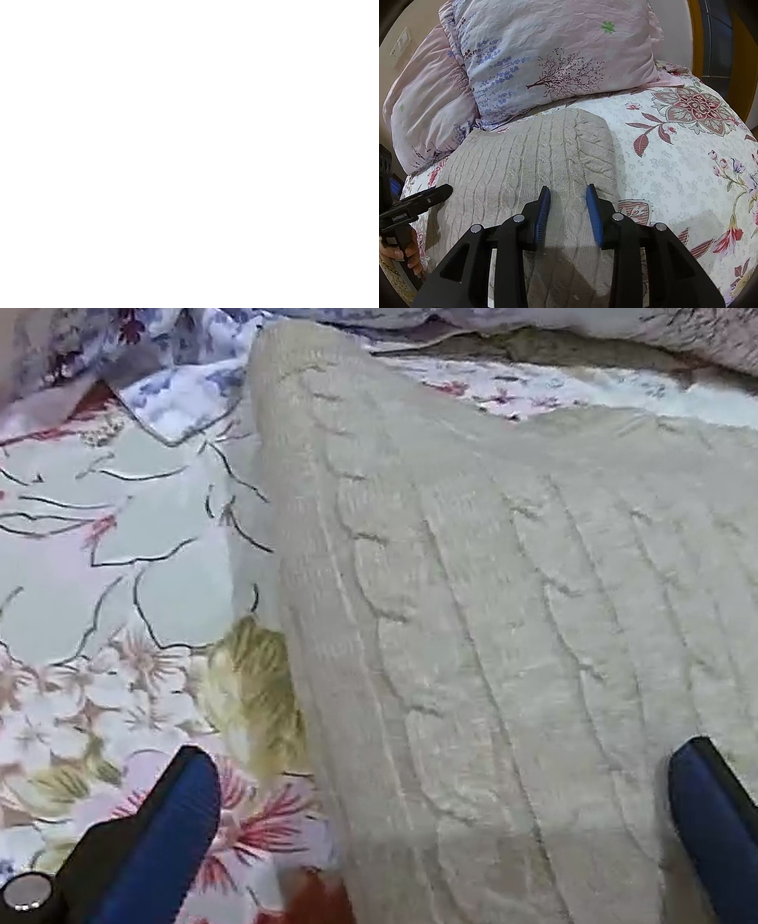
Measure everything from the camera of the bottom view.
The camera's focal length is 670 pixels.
the spot at pixel (600, 563) depth from viewpoint: 5.3 inches
the spot at pixel (17, 835) distance from lens: 4.8 inches
less depth (the spot at pixel (256, 609) vs the spot at pixel (189, 390)): the spot at pixel (256, 609)
the spot at pixel (600, 563) → the spot at pixel (189, 390) length: 5.3 inches
the spot at pixel (147, 637) camera depth: 6.2 inches
the spot at pixel (413, 504)/the spot at pixel (72, 342) farther from lens: the spot at pixel (72, 342)
real distance the spot at pixel (413, 504) to the spot at pixel (256, 609): 2.2 inches
